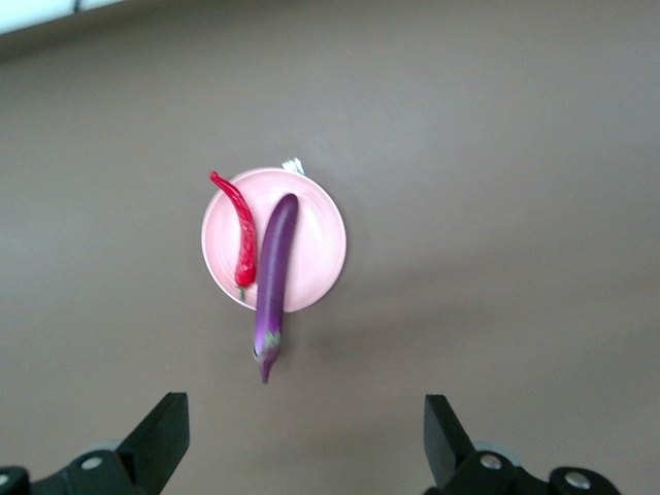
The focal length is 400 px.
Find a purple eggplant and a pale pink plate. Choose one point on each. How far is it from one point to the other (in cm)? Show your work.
Purple eggplant: at (278, 237), depth ≈ 53.4 cm
Pale pink plate: at (320, 239), depth ≈ 55.7 cm
Gap in the image plane ≈ 5.4 cm
Depth gap = 55.7 − 53.4 = 2.3 cm
Straight-line distance = √(gap in the image plane² + depth gap²) = √(5.4² + 2.3²) = 5.9 cm
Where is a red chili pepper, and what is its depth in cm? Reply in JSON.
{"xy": [245, 267], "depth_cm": 55.0}
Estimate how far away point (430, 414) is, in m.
0.14
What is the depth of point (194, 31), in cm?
54.3
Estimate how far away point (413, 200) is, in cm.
55.1
